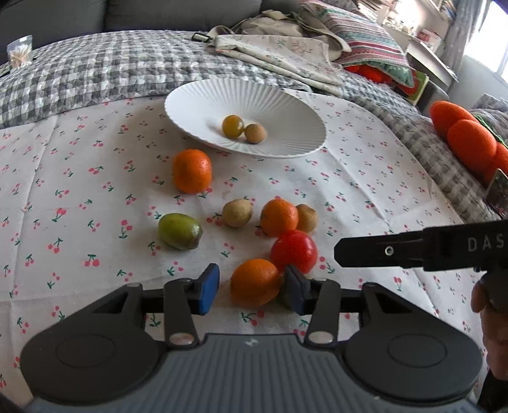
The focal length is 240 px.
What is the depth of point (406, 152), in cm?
37.5
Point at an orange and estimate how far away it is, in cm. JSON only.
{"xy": [191, 164], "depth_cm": 20.3}
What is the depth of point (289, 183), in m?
0.267
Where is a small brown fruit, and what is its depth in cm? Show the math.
Position in the image: (237, 213)
Endpoints: (222, 213), (252, 213)
Span in the image = 252 - 222 = 30 px
Real span ≈ 2.6 cm
Distance from the camera = focal length × real span / span in the image = 240 × 2.6 / 30 = 20.8 cm
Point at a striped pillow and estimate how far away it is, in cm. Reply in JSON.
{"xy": [373, 46], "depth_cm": 52.4}
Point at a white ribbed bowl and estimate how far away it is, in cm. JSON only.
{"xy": [198, 106], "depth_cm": 29.9}
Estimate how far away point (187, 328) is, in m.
0.066
